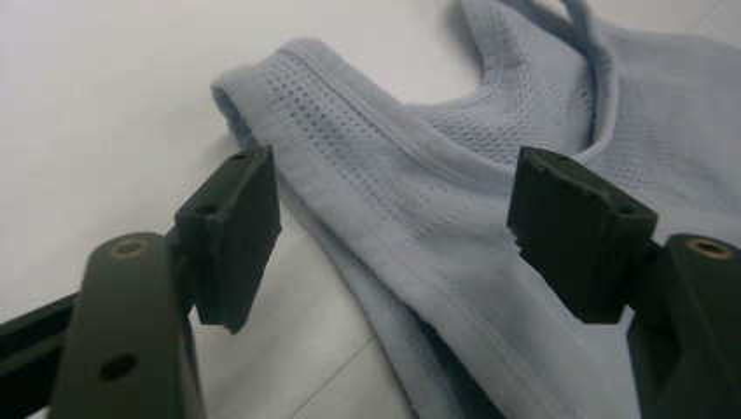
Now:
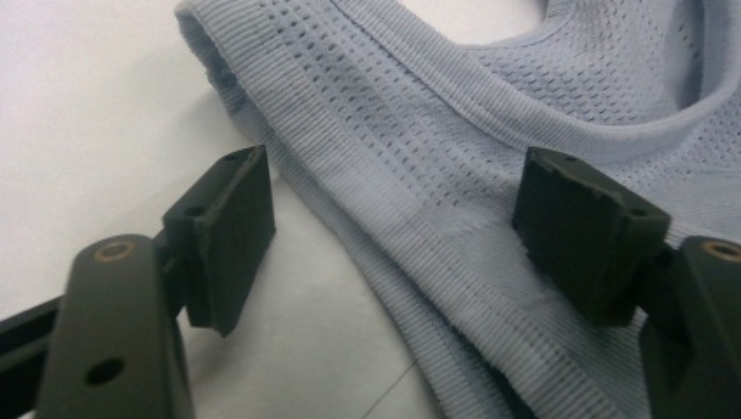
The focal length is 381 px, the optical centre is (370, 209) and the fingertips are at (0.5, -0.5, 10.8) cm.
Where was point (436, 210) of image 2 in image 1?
[392, 222]
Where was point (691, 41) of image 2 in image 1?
[591, 104]
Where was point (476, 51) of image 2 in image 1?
[426, 110]
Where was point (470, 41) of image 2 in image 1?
[424, 101]
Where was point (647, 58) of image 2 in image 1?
[552, 118]
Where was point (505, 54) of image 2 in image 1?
[447, 113]
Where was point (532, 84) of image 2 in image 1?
[465, 135]
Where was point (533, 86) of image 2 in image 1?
[466, 136]
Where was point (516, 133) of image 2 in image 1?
[449, 169]
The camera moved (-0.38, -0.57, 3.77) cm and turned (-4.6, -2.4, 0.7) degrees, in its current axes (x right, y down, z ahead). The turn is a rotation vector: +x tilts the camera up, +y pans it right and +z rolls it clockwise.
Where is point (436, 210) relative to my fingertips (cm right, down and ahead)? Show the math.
Same point in image 1: (392, 222)
Lens distortion: small
Corrected for the turn = (392, 222) rotated by (4.6, 2.4, -0.7) degrees = (408, 191)
Parallax in x = 408 - 436 = -28 px
Pixels from centre = 408 - 370 = 38 px
Depth = (focal length * move right - pixels from centre * move ahead) / parallax = (381 * (-0.38) - 38 * 3.77) / (-28) = (-144.78 - 143.26) / (-28) = -288.04 / (-28) = 10.3 cm
Right of the camera = (x - centre x) * depth / focal length = (436 - 370) * 10.3 / 381 = 1.8 cm
Down from the camera = (y - centre y) * depth / focal length = (210 - 209) * 10.3 / 381 = 0.0 cm
Offset = (right, down, depth) - fingertips = (1.8, 0.0, 10.3) - (0.5, -0.5, 10.8) = (1.3, 0.5, -0.5) cm
Would closing now pinch that exact spot? yes
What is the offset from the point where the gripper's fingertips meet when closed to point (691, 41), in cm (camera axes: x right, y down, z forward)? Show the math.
Same point in image 1: (591, 104)
Lens distortion: small
Corrected for the turn = (591, 104) rotated by (4.6, 2.4, -0.7) degrees = (618, 64)
Parallax in x = 618 - 691 = -73 px
Pixels from centre = 618 - 370 = 248 px
Depth = (focal length * move right - pixels from centre * move ahead) / parallax = (381 * (-0.38) - 248 * 3.77) / (-73) = (-144.78 - 934.96) / (-73) = -1079.74 / (-73) = 14.8 cm
Right of the camera: about 12.6 cm
Down from the camera: about -6.6 cm
Offset = (right, down, depth) - fingertips = (12.6, -6.6, 14.8) - (0.5, -0.5, 10.8) = (12.1, -6.1, 4.0) cm
Would closing now pinch that exact spot? no
